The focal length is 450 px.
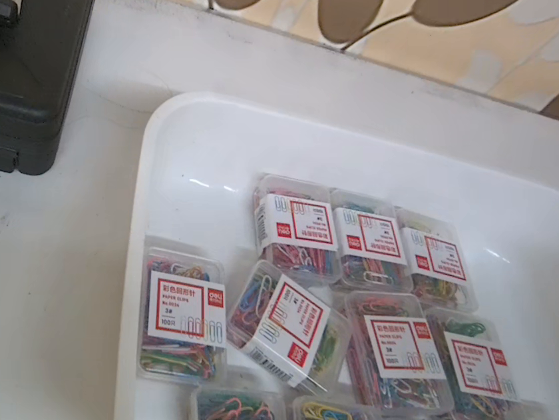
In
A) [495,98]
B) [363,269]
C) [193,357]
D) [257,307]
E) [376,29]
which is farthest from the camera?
[495,98]

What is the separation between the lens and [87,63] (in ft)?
1.103

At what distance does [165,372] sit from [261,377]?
0.066m

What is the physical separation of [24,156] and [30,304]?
0.275 ft

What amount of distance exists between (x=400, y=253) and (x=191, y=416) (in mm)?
188

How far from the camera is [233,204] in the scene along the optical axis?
33.3cm

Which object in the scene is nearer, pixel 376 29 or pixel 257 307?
pixel 257 307

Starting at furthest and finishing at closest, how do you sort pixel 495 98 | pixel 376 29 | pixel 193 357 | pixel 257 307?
pixel 495 98, pixel 376 29, pixel 257 307, pixel 193 357

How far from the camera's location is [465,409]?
0.312 meters

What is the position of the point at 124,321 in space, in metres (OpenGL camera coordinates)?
(-0.067, -0.046, -0.185)

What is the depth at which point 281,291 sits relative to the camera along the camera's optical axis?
0.286 metres

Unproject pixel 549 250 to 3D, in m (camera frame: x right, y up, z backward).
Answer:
(0.207, -0.030, -0.442)

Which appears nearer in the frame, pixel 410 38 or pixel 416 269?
pixel 416 269

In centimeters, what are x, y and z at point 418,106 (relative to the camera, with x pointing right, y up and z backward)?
(13.3, 10.0, -51.8)

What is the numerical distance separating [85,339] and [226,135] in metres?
0.154

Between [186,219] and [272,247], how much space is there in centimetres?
6.1

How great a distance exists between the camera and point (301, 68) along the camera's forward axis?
461mm

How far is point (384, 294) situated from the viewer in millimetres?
326

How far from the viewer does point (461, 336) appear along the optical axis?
0.340 m

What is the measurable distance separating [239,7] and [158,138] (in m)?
0.289

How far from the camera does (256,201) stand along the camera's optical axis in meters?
0.338

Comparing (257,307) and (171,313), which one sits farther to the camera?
(257,307)

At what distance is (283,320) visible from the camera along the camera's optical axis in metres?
0.276
